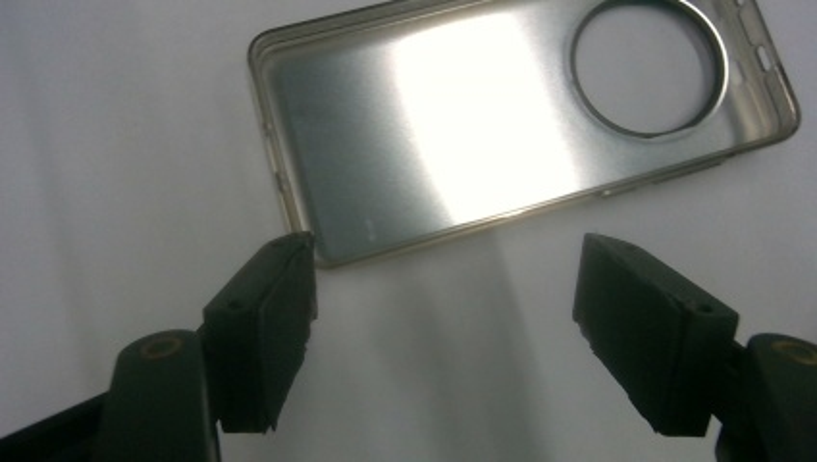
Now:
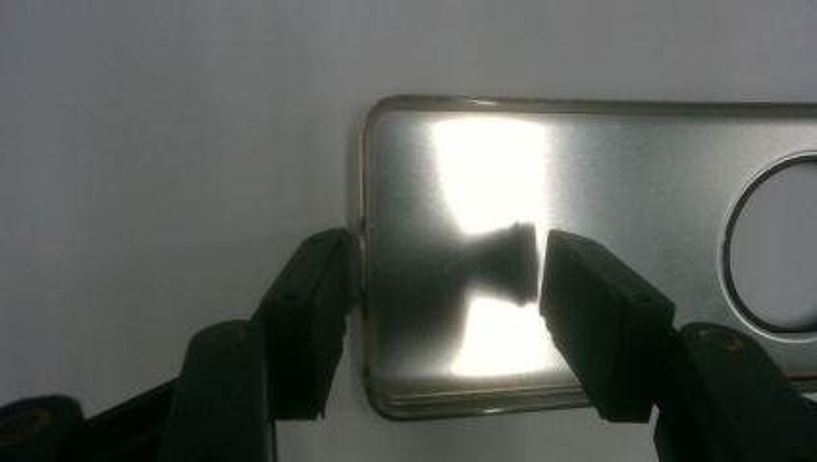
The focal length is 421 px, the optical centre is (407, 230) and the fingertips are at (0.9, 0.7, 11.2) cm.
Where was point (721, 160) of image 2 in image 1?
[541, 24]
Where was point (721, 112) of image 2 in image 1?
out of view
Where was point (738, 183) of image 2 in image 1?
[564, 36]
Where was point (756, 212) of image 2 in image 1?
[592, 56]
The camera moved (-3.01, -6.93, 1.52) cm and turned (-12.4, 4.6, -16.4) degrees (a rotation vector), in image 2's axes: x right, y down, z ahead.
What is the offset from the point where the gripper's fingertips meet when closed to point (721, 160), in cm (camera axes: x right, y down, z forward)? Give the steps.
In image 1: (541, 24)
Lens distortion: small
Without the rotation = (541, 24) rotated by (12.4, -4.6, 16.4) degrees = (591, -45)
Parallax in y = -45 - 160 = -205 px
Pixels from centre = -45 - 230 = -275 px
Depth = (focal length · move down - pixels from centre · move ahead) / parallax = (421 · (-6.93) - (-275) · 1.52) / (-205) = (-2917.53 - (-418)) / (-205) = -2499.53 / (-205) = 12.2 cm
Right of the camera = (x - centre x) · depth / focal length = (721 - 407) · 12.2 / 421 = 9.1 cm
Down from the camera = (y - centre y) · depth / focal length = (160 - 230) · 12.2 / 421 = -2.0 cm
Offset = (right, down, depth) - fingertips = (9.1, -2.0, 12.2) - (0.9, 0.7, 11.2) = (8.2, -2.7, 1.0) cm
Would the fingertips close on that exact spot? no
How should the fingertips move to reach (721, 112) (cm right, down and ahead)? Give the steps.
In image 1: out of view, so can't triangulate
Depth ≈ 11.9 cm
Right of the camera = (x - centre x) · depth / focal length = (721 - 407) · 11.9 / 421 = 8.9 cm
Down from the camera = (y - centre y) · depth / focal length = (112 - 230) · 11.9 / 421 = -3.3 cm
Offset = (right, down, depth) - fingertips = (8.9, -3.3, 11.9) - (0.9, 0.7, 11.2) = (8.0, -4.0, 0.7) cm
Would the fingertips close on that exact spot? no
